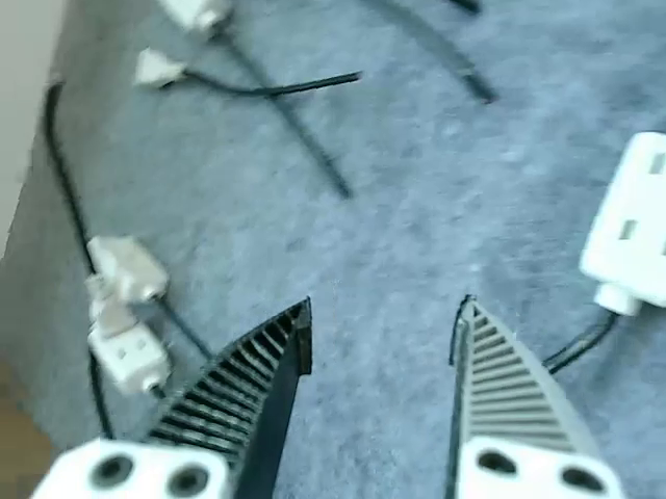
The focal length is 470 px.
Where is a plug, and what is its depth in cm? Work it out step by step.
Location: (137, 278)
Edges: (107, 282), (147, 251)
Apparent size = sqrt((147 - 107)^2 + (282 - 251)^2) = 51 px
Physical size: about 3.2 cm
Distance from the camera = focal length * physical size / apparent size = 470 * 3.2 / 51 = 29.5 cm
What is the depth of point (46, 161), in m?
0.37
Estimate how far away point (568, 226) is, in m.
0.17
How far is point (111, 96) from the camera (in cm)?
33.2
